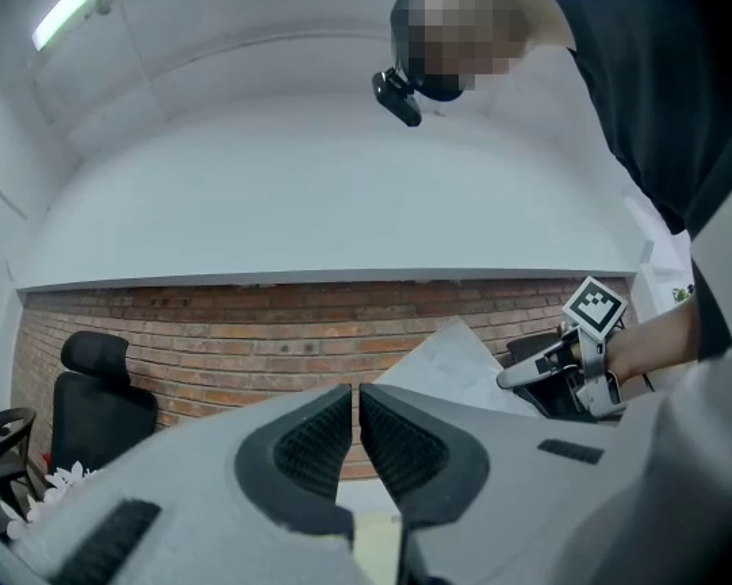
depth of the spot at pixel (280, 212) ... 28 inches
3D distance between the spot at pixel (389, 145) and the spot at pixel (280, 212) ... 29 inches
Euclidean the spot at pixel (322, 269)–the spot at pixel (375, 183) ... 19 inches
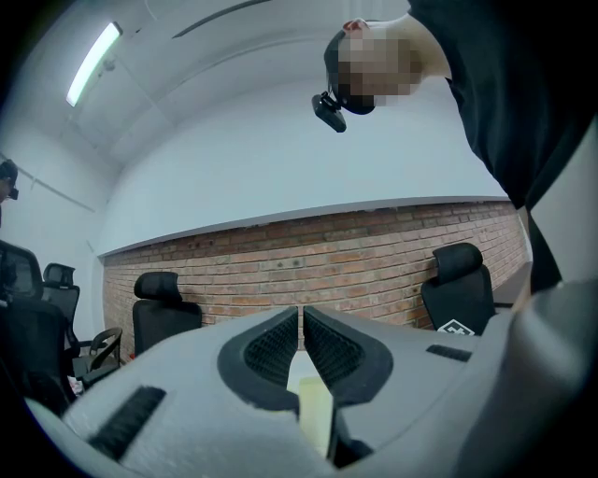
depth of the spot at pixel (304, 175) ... 28 inches
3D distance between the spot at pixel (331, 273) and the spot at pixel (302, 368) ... 18 inches
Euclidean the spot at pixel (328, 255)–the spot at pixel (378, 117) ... 45 inches
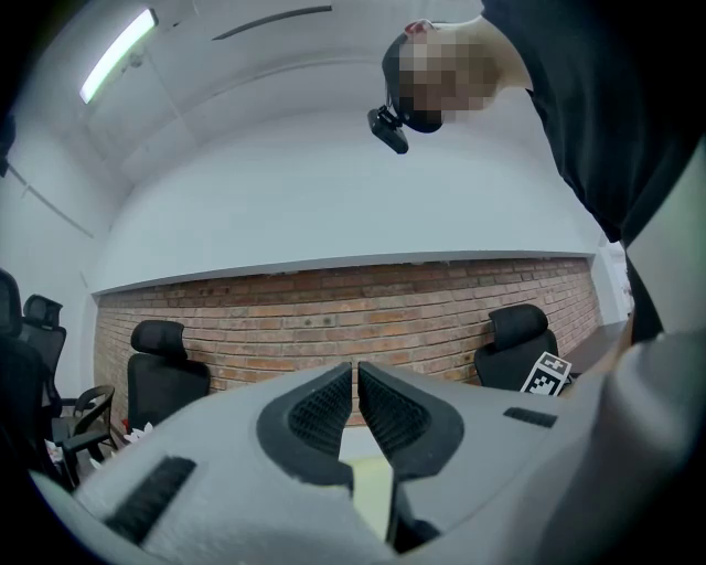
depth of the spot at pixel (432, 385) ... 3 inches
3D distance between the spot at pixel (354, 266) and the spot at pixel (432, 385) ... 29 inches
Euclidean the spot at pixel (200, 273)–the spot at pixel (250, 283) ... 10 inches
